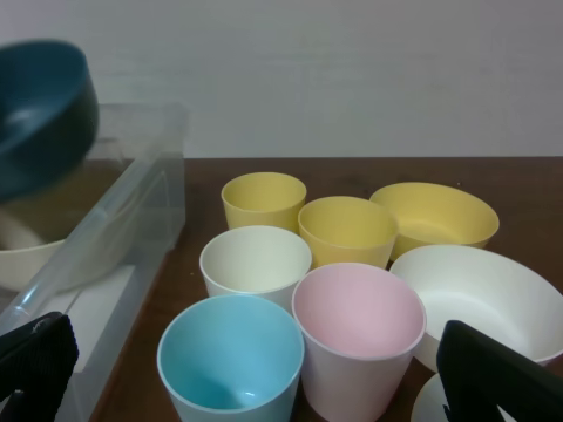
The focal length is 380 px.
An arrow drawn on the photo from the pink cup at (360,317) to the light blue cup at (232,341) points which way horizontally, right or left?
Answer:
Left.
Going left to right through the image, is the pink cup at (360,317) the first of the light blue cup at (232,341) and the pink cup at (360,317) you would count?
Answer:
No.
